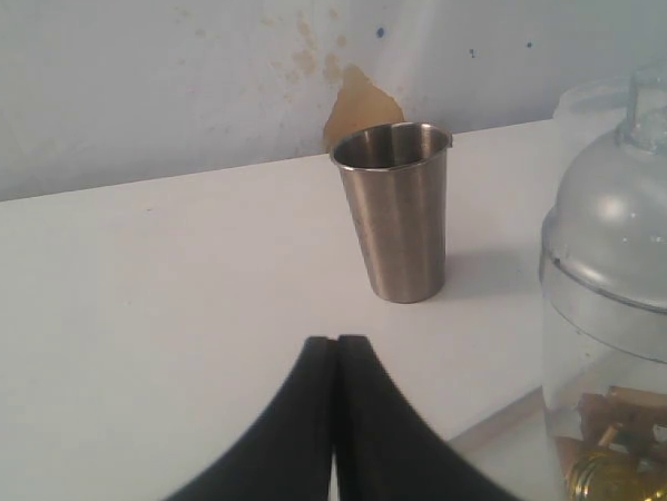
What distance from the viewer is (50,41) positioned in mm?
704

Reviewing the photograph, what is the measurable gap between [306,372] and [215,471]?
30 millimetres

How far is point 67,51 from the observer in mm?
712

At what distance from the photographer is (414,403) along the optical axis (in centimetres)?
36.0

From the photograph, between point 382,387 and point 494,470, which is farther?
point 494,470

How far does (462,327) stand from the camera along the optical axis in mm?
413

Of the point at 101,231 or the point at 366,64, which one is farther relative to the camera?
the point at 366,64

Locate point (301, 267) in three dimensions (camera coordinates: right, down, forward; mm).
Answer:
(-30, 16, 515)

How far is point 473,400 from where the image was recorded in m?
0.356

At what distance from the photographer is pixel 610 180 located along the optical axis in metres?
0.264

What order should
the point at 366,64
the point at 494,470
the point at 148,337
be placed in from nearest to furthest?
the point at 494,470 → the point at 148,337 → the point at 366,64

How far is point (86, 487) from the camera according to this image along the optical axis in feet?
1.135

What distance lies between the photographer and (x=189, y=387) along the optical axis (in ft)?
1.326

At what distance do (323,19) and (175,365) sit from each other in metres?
0.480

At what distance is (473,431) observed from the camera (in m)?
0.337

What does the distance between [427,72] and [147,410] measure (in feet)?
1.796

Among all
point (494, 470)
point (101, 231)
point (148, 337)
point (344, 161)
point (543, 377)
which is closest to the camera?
point (494, 470)

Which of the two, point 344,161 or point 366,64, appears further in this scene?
point 366,64

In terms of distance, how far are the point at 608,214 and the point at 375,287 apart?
237 mm

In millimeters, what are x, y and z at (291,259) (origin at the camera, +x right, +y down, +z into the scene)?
(-41, 9, 529)

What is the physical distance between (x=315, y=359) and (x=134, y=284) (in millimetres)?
472

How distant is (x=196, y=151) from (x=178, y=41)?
6.16 inches

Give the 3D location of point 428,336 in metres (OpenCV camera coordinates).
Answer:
(0.070, 0.064, 0.411)
